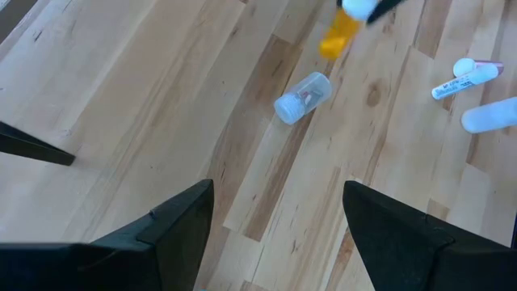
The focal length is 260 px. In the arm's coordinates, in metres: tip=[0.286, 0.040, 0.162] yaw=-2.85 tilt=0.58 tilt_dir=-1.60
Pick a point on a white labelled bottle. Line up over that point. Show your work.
White labelled bottle: at (485, 73)
Spot straight below the gripper: (236, 198)
Error right in the image ≈ 0.273 m
Error up in the image ≈ 0.136 m
Image right, in the arm's axes = (cos(yaw), sin(yaw)) = (cos(-2.85), sin(-2.85)) = (-0.958, -0.287)
Image up, in the arm's axes = (-sin(yaw), cos(yaw)) = (0.287, -0.958)
Move = error right · image right + error up · image up = 0.273 · (-0.958, -0.287) + 0.136 · (0.287, -0.958) = (-0.223, -0.209) m
New position = tip + move = (0.286, 0.040) + (-0.223, -0.209) = (0.063, -0.169) m
Distance to move = √((-0.223)² + (-0.209)²) = 0.306 m
Already lined up (within 0.02 m)? 0.306 ≥ 0.02, so no
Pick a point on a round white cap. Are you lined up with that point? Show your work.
Round white cap: at (465, 64)
Spot straight below the gripper: (236, 198)
Error right in the image ≈ 0.312 m
Error up in the image ≈ 0.180 m
Image right, in the arm's axes = (cos(yaw), sin(yaw)) = (cos(-2.85), sin(-2.85)) = (-0.958, -0.287)
Image up, in the arm's axes = (-sin(yaw), cos(yaw)) = (0.287, -0.958)
Move = error right · image right + error up · image up = 0.312 · (-0.958, -0.287) + 0.180 · (0.287, -0.958) = (-0.247, -0.262) m
New position = tip + move = (0.286, 0.040) + (-0.247, -0.262) = (0.039, -0.222) m
Distance to move = √((-0.247)² + (-0.262)²) = 0.360 m
Lined up (within 0.02 m)? 0.360 ≥ 0.02, so no
